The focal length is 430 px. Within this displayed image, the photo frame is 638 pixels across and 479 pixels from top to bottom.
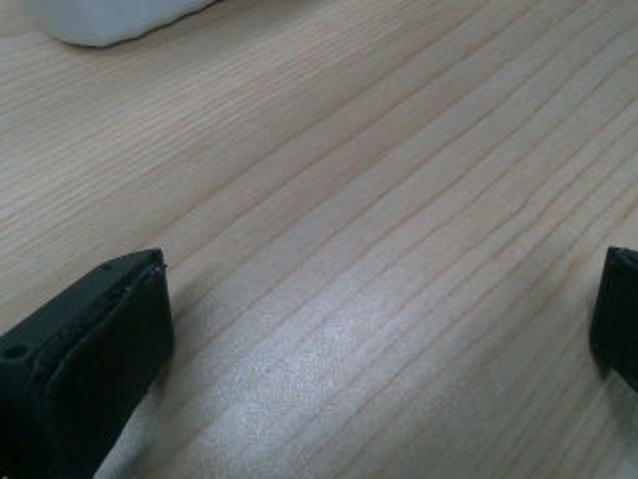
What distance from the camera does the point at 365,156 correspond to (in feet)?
0.395

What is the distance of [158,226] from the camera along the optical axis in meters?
0.114

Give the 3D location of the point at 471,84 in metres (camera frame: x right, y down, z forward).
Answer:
(0.046, -0.047, 0.130)

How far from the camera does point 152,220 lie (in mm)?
115

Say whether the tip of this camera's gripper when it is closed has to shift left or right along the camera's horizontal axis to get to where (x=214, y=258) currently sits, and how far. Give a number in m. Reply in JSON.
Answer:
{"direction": "left", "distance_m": 0.040}

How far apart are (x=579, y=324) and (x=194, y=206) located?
0.099 m

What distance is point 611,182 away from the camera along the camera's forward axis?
112 millimetres

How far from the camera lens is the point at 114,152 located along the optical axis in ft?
0.412

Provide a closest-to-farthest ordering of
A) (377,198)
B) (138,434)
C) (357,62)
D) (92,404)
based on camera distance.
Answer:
(92,404)
(138,434)
(377,198)
(357,62)

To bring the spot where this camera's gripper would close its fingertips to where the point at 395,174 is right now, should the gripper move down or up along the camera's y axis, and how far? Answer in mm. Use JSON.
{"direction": "up", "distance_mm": 25}

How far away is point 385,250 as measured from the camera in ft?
0.353

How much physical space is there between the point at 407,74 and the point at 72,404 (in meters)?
0.120

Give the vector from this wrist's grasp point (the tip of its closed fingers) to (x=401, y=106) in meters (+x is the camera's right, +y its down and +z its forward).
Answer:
(0.011, -0.047, 0.014)

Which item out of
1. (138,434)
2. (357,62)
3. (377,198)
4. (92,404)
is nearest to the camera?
(92,404)

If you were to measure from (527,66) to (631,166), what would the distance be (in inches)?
1.70

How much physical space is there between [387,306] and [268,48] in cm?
9.3

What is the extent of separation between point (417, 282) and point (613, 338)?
4.1 centimetres

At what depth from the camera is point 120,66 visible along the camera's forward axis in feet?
0.460

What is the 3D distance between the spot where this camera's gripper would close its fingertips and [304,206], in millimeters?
24

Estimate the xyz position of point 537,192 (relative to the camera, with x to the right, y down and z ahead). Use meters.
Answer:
(0.058, -0.012, 0.112)

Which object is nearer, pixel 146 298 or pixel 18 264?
pixel 146 298

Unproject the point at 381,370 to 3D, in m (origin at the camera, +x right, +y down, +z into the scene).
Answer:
(0.014, 0.029, 0.095)

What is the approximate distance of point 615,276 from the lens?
0.254ft

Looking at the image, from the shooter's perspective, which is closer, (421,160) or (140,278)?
(140,278)

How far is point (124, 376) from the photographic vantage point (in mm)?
70

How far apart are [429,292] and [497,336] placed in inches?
0.71

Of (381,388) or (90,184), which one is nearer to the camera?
(381,388)
